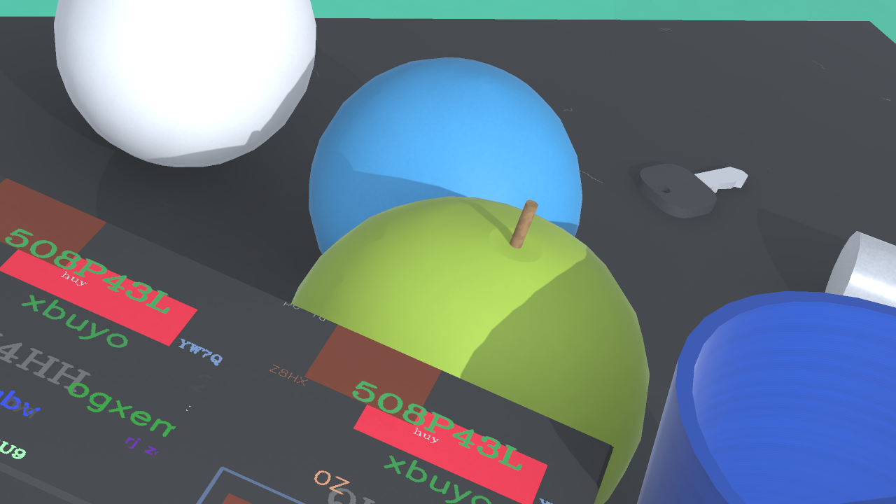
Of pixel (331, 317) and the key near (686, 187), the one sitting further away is the key near (686, 187).
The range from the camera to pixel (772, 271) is 52 centimeters.
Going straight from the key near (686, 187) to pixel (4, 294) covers 28 centimeters.
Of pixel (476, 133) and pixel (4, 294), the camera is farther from pixel (476, 133).
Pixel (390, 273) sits 34 centimeters from the camera.
